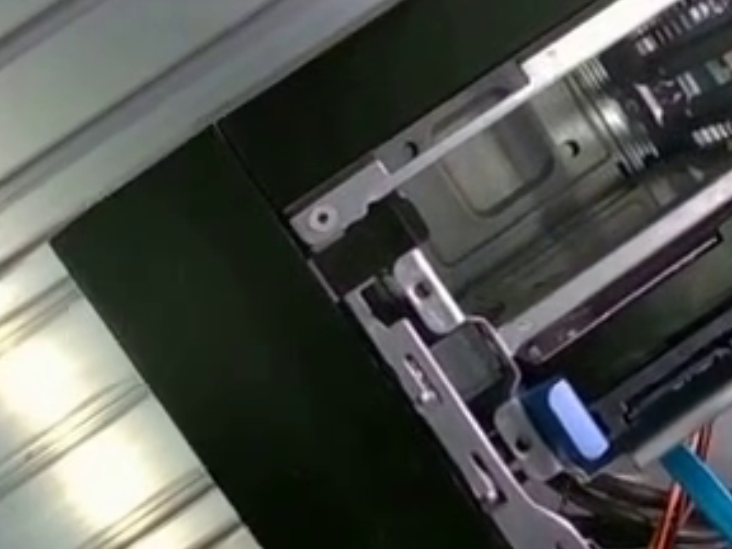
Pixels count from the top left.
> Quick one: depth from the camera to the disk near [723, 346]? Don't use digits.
Twenty-one centimetres
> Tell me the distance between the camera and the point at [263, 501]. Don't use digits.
Eighteen centimetres
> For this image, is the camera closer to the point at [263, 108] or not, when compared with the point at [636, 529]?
Yes
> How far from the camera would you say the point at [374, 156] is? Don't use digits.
Eighteen centimetres
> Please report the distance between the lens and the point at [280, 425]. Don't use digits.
Eighteen centimetres
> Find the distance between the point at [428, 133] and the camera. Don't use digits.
Nineteen centimetres
